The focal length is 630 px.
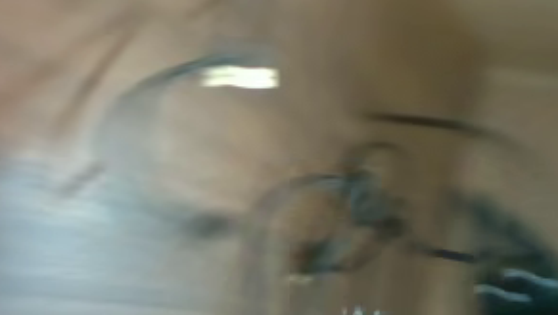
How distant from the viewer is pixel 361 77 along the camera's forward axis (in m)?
0.75

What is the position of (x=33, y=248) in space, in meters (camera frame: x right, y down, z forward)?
(-0.149, 0.056, 0.404)

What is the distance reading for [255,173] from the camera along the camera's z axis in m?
0.59

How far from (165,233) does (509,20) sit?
0.62 m

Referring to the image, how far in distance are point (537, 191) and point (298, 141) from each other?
0.55 meters

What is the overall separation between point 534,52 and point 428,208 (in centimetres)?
31.2

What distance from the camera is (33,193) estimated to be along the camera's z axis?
0.40 metres

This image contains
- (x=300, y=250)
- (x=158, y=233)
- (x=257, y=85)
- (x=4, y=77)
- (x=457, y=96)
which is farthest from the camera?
(x=457, y=96)

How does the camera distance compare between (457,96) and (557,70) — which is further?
(457,96)

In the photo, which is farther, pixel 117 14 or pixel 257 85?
pixel 257 85

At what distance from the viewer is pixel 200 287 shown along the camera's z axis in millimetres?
552

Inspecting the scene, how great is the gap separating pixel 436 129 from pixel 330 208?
351mm

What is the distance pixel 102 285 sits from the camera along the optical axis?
45.8 centimetres

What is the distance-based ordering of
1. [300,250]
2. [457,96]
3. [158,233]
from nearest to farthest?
[158,233]
[300,250]
[457,96]

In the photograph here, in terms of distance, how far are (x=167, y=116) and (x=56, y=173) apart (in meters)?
0.10

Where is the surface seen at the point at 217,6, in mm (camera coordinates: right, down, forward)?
(-48, -121, 505)

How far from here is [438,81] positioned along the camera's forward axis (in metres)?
0.98

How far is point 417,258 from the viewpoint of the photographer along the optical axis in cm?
104.5

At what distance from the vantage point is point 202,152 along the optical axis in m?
0.52

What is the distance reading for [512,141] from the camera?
1.04 meters

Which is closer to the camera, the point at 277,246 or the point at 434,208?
the point at 277,246

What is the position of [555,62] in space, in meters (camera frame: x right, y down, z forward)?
(0.452, -0.155, 0.968)

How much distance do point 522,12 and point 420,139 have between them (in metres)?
0.24
